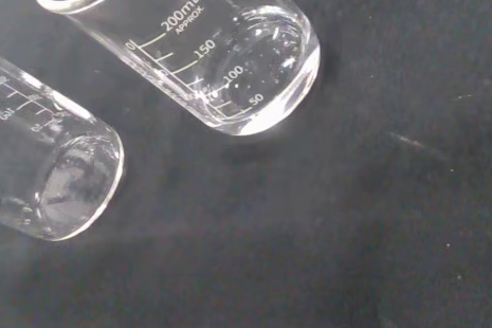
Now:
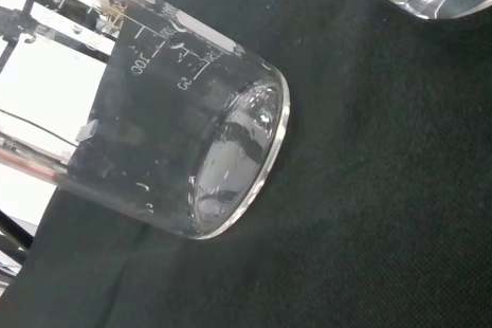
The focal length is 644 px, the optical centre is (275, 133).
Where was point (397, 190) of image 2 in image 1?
[200, 224]
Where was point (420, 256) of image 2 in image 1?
[212, 259]
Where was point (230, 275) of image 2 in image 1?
[84, 265]
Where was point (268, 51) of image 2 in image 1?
[100, 109]
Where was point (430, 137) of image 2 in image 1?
[218, 197]
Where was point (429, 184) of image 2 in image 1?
[217, 223]
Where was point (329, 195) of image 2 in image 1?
[158, 221]
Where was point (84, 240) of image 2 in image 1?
out of view
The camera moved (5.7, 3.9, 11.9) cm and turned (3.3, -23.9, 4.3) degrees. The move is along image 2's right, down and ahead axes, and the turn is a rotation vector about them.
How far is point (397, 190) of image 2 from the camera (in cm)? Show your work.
Same point in image 1: (200, 224)
Lens distortion: small
With the camera's turn undone = (200, 224) rotated by (-3.3, 23.9, -4.3) degrees = (485, 263)
Parallax in x = 485 - 397 = 88 px
Pixels from centre = 485 - 275 = 210 px
Depth = (focal length * move right - pixels from centre * move ahead) / parallax = (644 * 5.7 - 210 * 11.9) / 88 = (3670.8 - 2499) / 88 = 1171.8 / 88 = 13.3 cm
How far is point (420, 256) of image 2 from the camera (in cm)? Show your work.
Same point in image 1: (212, 259)
Lens distortion: small
With the camera's turn undone = (212, 259) rotated by (-3.3, 23.9, -4.3) degrees = (501, 300)
Parallax in x = 501 - 420 = 81 px
Pixels from centre = 501 - 275 = 226 px
Depth = (focal length * move right - pixels from centre * move ahead) / parallax = (644 * 5.7 - 226 * 11.9) / 81 = (3670.8 - 2689.4) / 81 = 981.4 / 81 = 12.1 cm
